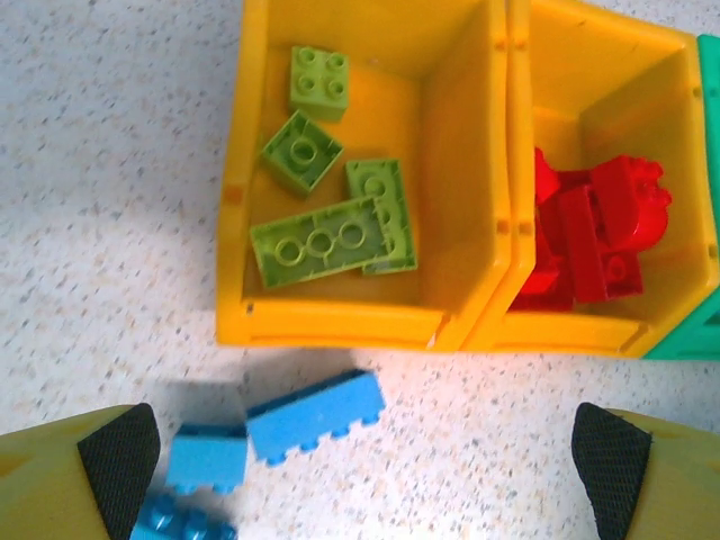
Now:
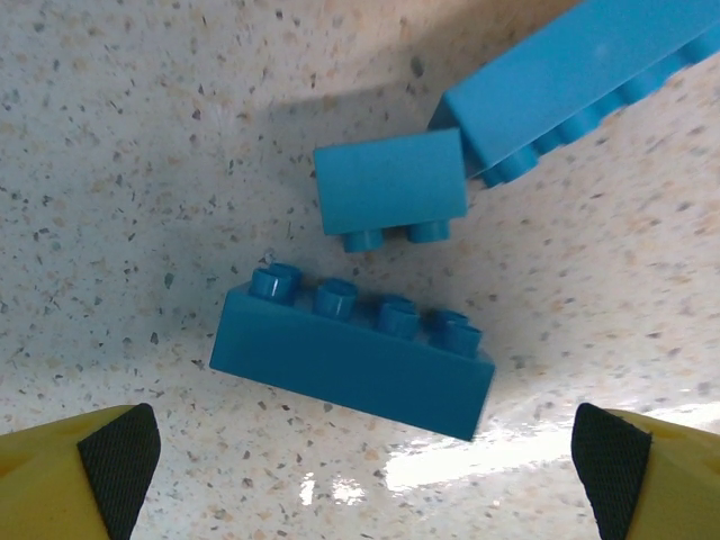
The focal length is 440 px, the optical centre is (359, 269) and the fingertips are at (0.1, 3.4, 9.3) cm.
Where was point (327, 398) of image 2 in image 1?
out of view
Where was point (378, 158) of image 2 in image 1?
[204, 449]
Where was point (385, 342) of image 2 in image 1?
out of view
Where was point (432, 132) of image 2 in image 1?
[234, 438]
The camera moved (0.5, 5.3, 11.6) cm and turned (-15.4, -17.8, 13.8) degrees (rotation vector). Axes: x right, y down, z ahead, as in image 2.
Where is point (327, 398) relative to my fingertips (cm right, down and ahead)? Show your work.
In image 1: out of view, so can't triangulate
Depth ≈ 10.0 cm
Right of the camera = (x - centre x) * depth / focal length = (327 - 359) * 10.0 / 440 = -0.7 cm
Down from the camera = (y - centre y) * depth / focal length = (398 - 269) * 10.0 / 440 = 2.9 cm
From the fingertips = (right, down, depth) - fingertips = (-0.7, 2.9, 10.0) - (0.1, 3.4, 9.3) = (-0.8, -0.5, 0.7) cm
Would closing now pinch that exact spot? maybe
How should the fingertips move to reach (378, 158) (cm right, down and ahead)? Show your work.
In image 1: (204, 449)
Lens distortion: small
Without the rotation = (204, 449) rotated by (15.4, 17.8, -13.8) degrees = (380, 330)
Disparity in y = 330 - 158 = 172 px
Pixels from centre = 330 - 269 = 61 px
Depth = (focal length * move down - pixels from centre * move ahead) / disparity = (440 * 5.3 - 61 * 11.6) / 172 = (2332 - 707.6) / 172 = 1624.4 / 172 = 9.4 cm
Right of the camera = (x - centre x) * depth / focal length = (378 - 359) * 9.4 / 440 = 0.4 cm
Down from the camera = (y - centre y) * depth / focal length = (158 - 269) * 9.4 / 440 = -2.4 cm
From the fingertips = (right, down, depth) - fingertips = (0.4, -2.4, 9.4) - (0.1, 3.4, 9.3) = (0.3, -5.8, 0.1) cm
Would closing now pinch that exact spot? no
